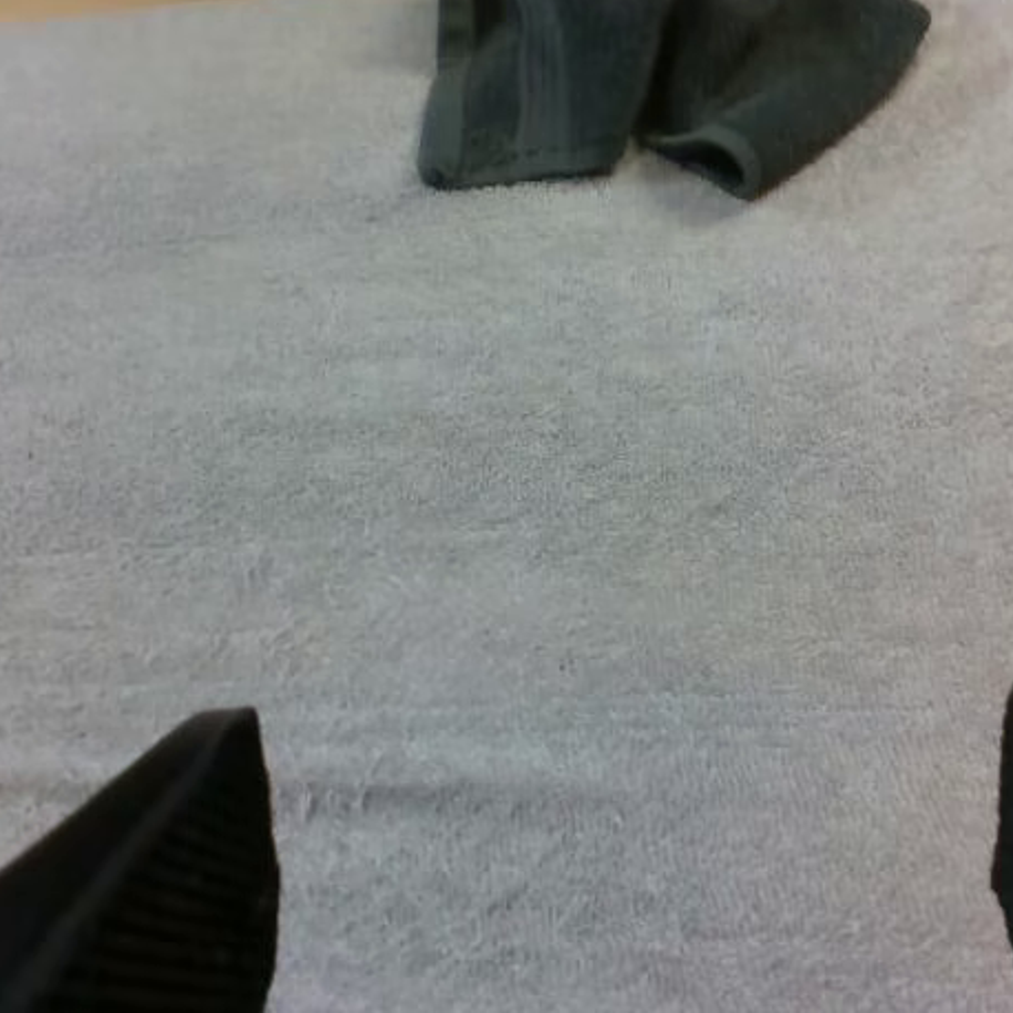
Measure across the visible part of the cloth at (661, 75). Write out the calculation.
Real size ~ 19.2 cm
Opposite edges: (436, 75), (899, 75)
Size in the image = 899 - 436 = 463 px
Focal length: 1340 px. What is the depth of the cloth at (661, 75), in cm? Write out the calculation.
Distance = focal length * real size / size in the image = 1340 * 19.2 / 463 = 55.6 cm
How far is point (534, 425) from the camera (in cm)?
44.6
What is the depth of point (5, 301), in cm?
52.5
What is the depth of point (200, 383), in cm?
48.1
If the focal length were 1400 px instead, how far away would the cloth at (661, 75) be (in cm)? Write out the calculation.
Distance = focal length * real size / size in the image = 1400 * 19.2 / 463 = 58.1 cm
